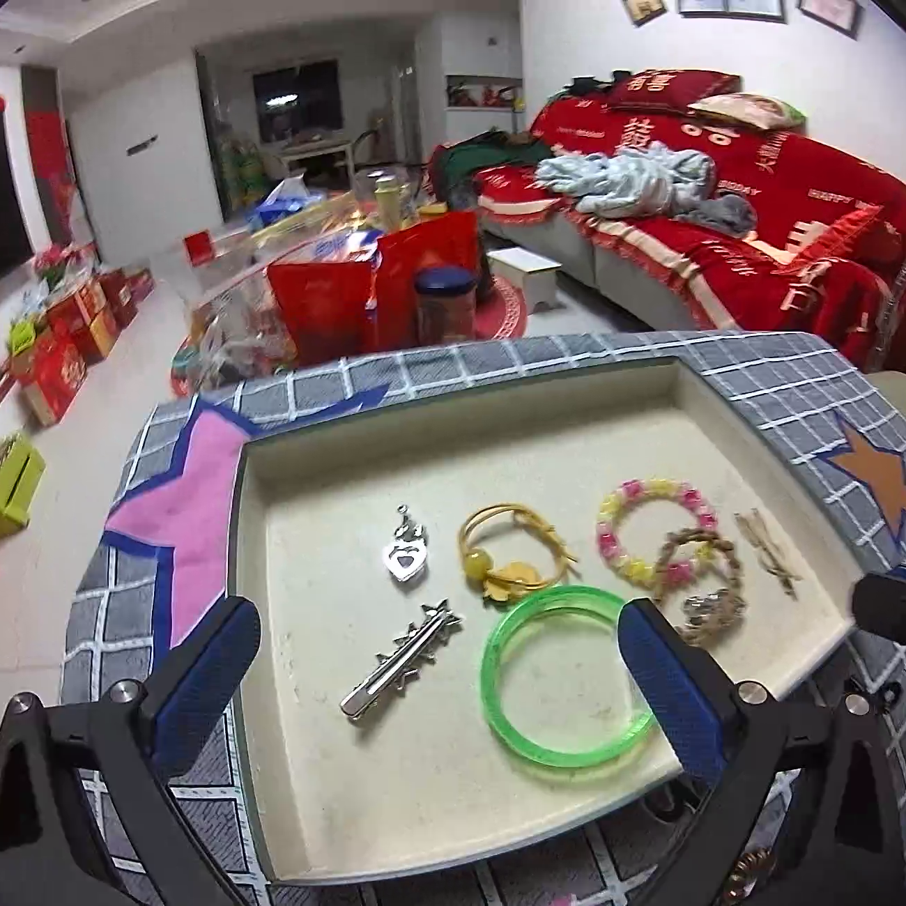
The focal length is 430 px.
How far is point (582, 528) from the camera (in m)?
0.206
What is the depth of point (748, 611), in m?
0.162
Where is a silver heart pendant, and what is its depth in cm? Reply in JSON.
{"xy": [403, 558], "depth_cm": 19.7}
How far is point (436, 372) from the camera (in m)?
0.313
